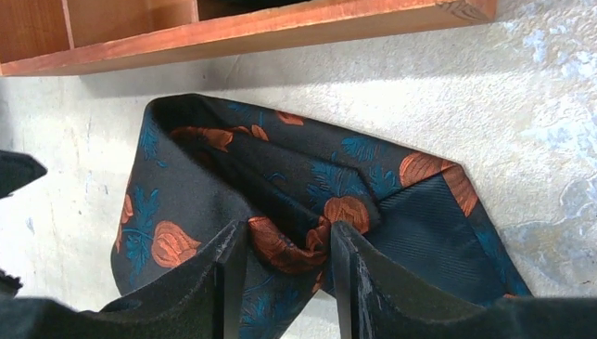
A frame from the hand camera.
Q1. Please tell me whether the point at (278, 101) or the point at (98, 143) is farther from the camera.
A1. the point at (98, 143)

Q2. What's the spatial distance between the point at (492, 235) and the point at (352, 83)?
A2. ~7.7 centimeters

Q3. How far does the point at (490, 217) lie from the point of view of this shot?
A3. ~14.3 centimeters

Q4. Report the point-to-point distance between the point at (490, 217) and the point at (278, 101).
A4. ~10.0 centimeters

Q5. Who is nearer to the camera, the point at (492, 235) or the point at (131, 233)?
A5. the point at (492, 235)

